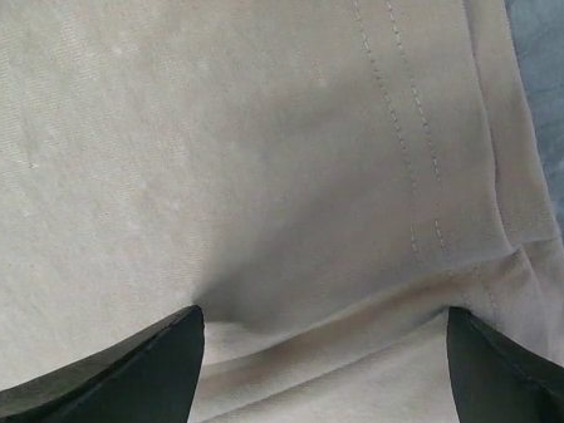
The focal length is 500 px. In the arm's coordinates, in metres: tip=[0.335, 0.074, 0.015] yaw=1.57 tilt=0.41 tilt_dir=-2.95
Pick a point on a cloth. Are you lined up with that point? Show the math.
Cloth: pixel (282, 144)
Going straight down, the gripper lands at: (324, 313)
Offset right in the picture: about -0.010 m
Offset up in the picture: about 0.052 m
Picture right, in the arm's axes = (cos(yaw), sin(yaw)) = (cos(1.57), sin(1.57)) = (0.001, 1.000)
Picture up, in the arm's axes = (-sin(yaw), cos(yaw)) = (-1.000, 0.001)
Move = offset right * picture right + offset up * picture up = -0.010 * (0.001, 1.000) + 0.052 * (-1.000, 0.001) = (-0.052, -0.010) m
Target = tip + move = (0.335, 0.074) + (-0.052, -0.010) = (0.283, 0.064) m
Distance to move = sqrt((-0.052)^2 + (-0.010)^2) = 0.053 m
Lined up (within 0.02 m)? 0.053 >= 0.02, so no
